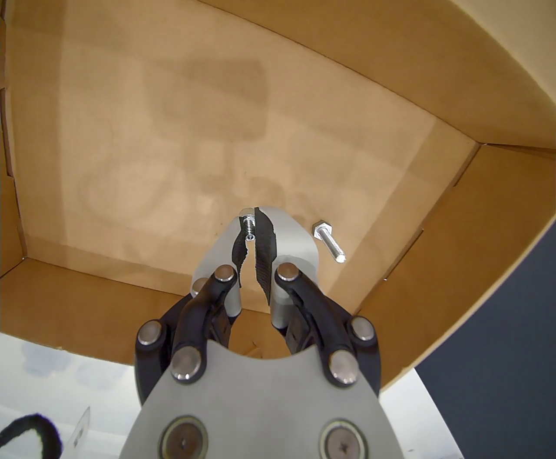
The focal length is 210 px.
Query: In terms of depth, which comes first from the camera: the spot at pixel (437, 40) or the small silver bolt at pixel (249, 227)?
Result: The spot at pixel (437, 40) is in front.
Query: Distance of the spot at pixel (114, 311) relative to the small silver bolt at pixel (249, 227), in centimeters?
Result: Roughly 12.6 centimeters in a straight line.
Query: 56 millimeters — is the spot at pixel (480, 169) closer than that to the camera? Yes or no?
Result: No.
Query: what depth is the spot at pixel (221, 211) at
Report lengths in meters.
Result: Looks like 0.153 meters.
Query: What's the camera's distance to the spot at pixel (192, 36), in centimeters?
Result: The camera is 10.6 centimeters from the spot at pixel (192, 36).
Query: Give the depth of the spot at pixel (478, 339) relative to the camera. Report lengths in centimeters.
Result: The depth is 63.1 centimeters.
